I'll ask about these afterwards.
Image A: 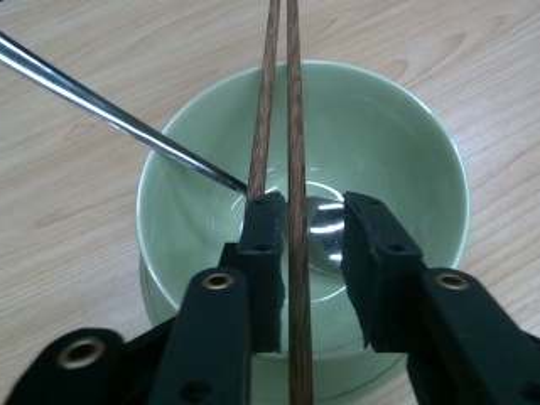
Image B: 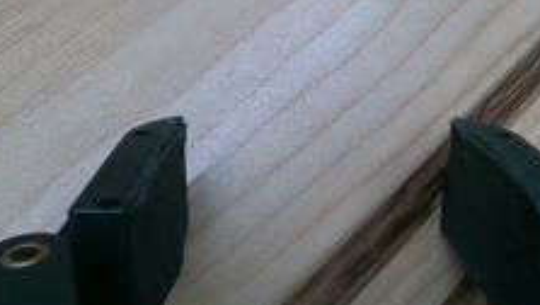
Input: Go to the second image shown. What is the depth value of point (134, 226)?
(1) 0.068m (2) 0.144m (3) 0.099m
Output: 1
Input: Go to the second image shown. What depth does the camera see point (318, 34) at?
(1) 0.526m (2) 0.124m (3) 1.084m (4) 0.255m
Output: 2
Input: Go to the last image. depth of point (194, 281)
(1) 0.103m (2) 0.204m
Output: 1
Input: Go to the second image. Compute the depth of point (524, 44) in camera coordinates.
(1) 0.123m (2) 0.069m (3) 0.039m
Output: 1
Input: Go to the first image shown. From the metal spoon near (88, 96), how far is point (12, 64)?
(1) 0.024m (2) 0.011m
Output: 1
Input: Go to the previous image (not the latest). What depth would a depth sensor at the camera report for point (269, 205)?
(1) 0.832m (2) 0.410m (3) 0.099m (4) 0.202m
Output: 3
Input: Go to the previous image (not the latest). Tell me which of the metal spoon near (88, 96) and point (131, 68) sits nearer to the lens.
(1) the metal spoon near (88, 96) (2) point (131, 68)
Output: 1
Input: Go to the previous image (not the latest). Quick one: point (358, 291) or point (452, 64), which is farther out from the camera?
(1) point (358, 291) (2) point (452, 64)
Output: 2
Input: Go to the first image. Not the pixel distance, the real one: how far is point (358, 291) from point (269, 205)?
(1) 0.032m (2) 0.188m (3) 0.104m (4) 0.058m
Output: 1
